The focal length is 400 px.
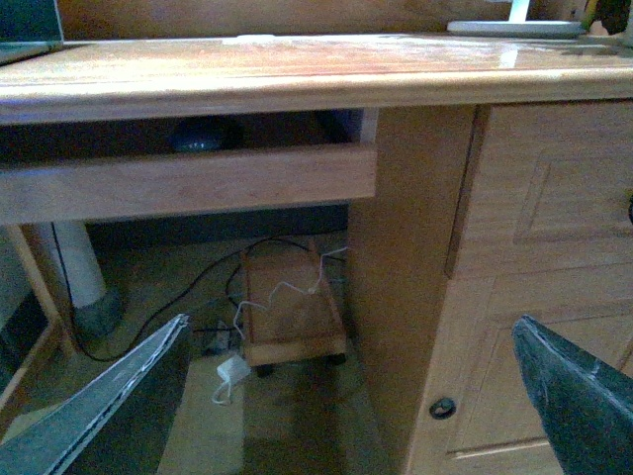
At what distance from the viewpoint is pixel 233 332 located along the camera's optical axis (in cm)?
109.8

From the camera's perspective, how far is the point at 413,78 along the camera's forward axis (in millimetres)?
297

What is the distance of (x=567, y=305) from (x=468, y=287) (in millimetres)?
149

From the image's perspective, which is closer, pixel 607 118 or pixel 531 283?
pixel 607 118

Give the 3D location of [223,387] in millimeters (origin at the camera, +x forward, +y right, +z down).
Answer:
(957, -229, 354)

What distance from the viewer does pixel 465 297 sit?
18.38 inches

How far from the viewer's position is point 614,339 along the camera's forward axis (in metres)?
0.548

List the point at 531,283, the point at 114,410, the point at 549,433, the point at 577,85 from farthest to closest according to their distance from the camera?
the point at 531,283 → the point at 577,85 → the point at 549,433 → the point at 114,410

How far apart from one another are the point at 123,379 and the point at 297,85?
25.6cm

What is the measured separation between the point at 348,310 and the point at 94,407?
0.982 m

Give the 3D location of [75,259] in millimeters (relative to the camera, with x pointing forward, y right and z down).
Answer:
(962, -594, 43)

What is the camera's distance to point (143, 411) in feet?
0.250

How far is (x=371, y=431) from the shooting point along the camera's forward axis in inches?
33.57

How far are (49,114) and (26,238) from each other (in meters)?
0.749

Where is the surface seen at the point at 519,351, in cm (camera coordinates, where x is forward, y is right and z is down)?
(9.8, 5.1, 2.8)

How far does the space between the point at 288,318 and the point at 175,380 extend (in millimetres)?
975

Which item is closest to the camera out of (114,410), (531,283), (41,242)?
(114,410)

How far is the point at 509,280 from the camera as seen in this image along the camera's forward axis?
1.506ft

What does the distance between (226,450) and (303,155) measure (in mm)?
744

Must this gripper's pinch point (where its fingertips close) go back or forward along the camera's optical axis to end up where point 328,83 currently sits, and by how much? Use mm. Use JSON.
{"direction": "forward", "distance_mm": 189}

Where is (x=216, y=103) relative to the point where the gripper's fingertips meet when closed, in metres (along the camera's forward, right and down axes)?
(0.186, -0.081, -0.124)

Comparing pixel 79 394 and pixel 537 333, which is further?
pixel 537 333

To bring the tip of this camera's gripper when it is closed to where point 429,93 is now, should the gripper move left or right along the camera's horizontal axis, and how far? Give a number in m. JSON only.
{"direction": "right", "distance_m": 0.078}

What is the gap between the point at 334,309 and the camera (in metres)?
1.061

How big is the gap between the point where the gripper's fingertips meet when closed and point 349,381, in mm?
918

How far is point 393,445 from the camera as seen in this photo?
73.3 cm

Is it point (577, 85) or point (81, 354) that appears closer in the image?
point (577, 85)
